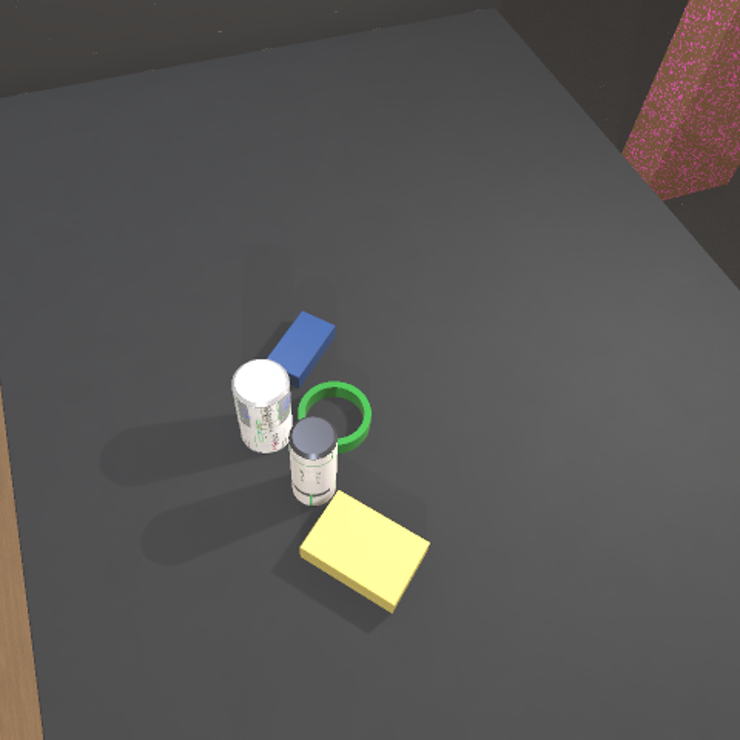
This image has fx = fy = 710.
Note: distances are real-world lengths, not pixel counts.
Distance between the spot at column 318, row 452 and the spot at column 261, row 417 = 10 cm
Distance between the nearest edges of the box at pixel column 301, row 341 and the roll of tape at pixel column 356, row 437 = 2 cm
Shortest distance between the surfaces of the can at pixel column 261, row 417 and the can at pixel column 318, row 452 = 4 cm
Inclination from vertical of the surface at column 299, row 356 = 89°
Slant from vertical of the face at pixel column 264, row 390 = 90°
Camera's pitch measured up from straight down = 34°
